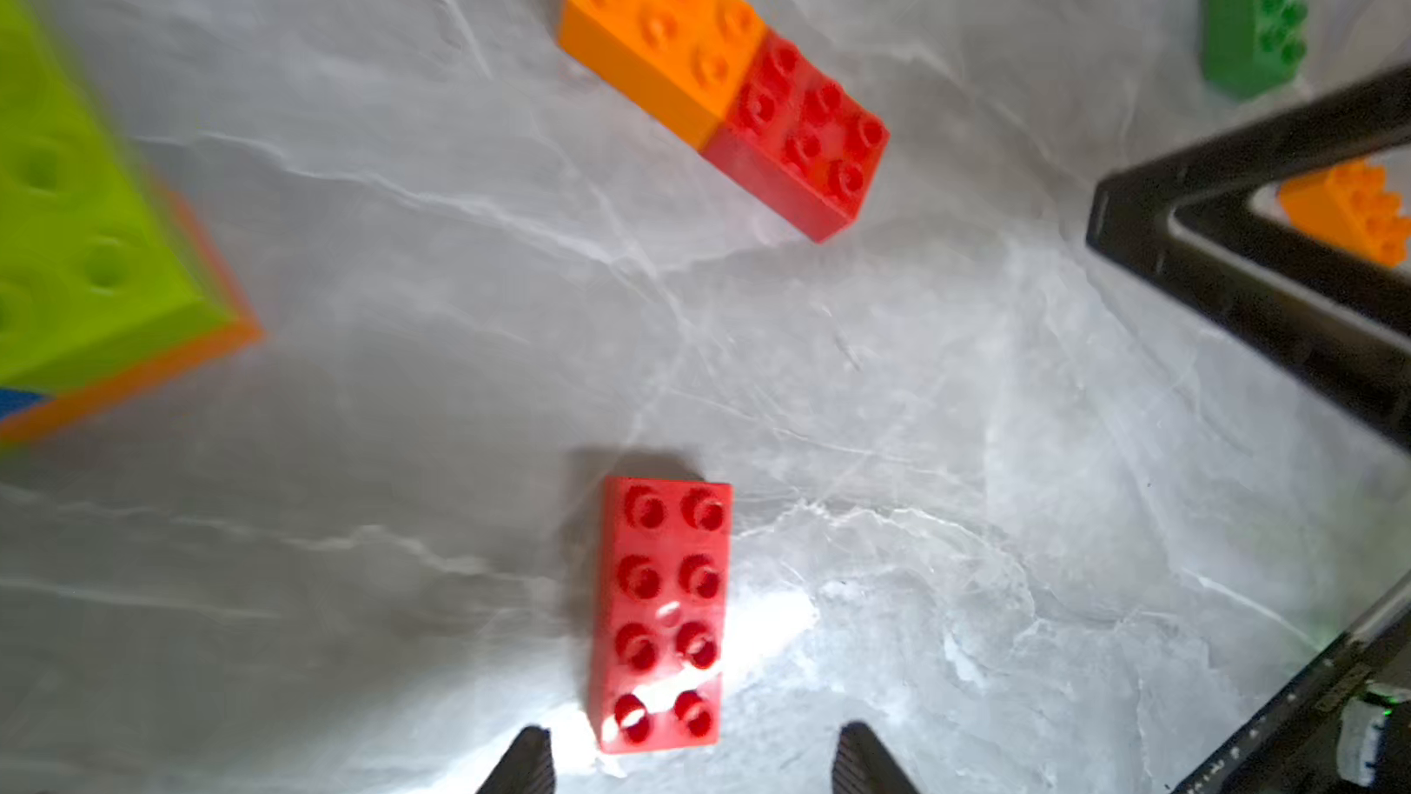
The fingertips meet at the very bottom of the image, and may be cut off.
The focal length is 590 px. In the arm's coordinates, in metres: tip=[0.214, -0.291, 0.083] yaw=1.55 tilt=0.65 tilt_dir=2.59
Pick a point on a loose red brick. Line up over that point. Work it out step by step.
Loose red brick: pixel (660, 613)
Going straight down, the gripper lands at: (616, 664)
Offset right in the picture ≈ 0.012 m
Offset up in the picture ≈ 0.010 m
Picture right, in the arm's axes = (cos(yaw), sin(yaw)) = (cos(1.55), sin(1.55)) = (0.021, 1.000)
Picture up, in the arm's axes = (-sin(yaw), cos(yaw)) = (-1.000, 0.021)
Move = offset right · picture right + offset up · picture up = 0.012 · (0.021, 1.000) + 0.010 · (-1.000, 0.021) = (-0.010, 0.012) m
New position = tip + move = (0.214, -0.291) + (-0.010, 0.012) = (0.204, -0.279) m
Length of the move = √((-0.010)² + 0.012²) = 0.016 m
Already lined up (within 0.02 m)? 0.016 < 0.02, so yes
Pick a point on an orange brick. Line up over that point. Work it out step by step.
Orange brick: pixel (1348, 210)
Going straight down, the gripper lands at: (616, 664)
Offset right in the picture ≈ 0.346 m
Offset up in the picture ≈ 0.157 m
Picture right, in the arm's axes = (cos(yaw), sin(yaw)) = (cos(1.55), sin(1.55)) = (0.021, 1.000)
Picture up, in the arm's axes = (-sin(yaw), cos(yaw)) = (-1.000, 0.021)
Move = offset right · picture right + offset up · picture up = 0.346 · (0.021, 1.000) + 0.157 · (-1.000, 0.021) = (-0.150, 0.349) m
New position = tip + move = (0.214, -0.291) + (-0.150, 0.349) = (0.064, 0.058) m
Length of the move = √((-0.150)² + 0.349²) = 0.380 m
Already lined up (within 0.02 m)? 0.380 ≥ 0.02, so no
